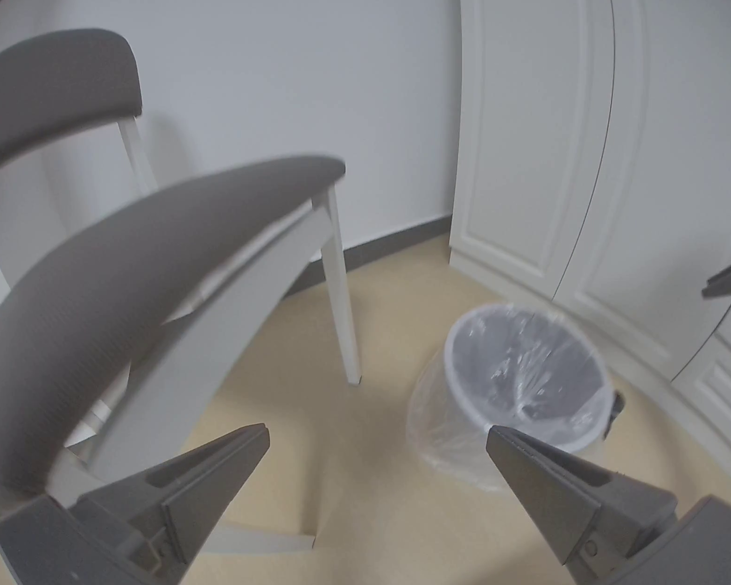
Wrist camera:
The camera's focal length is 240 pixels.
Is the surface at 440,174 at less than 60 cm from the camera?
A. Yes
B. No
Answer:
B
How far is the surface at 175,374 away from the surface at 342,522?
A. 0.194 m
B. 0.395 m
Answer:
B
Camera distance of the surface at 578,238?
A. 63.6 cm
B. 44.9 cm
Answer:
B
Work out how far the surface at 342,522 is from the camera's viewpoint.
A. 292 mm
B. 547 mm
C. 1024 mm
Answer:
A
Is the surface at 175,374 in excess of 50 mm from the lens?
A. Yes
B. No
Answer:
A
